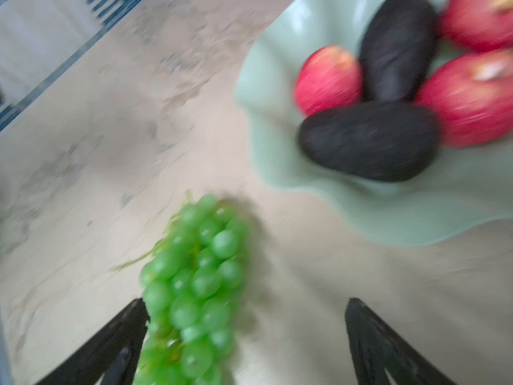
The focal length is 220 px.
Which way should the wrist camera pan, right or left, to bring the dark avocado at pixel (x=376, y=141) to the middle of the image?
right
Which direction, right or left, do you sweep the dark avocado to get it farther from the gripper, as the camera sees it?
right
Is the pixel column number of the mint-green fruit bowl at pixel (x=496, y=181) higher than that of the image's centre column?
yes
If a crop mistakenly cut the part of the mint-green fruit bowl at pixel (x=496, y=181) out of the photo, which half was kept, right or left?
left
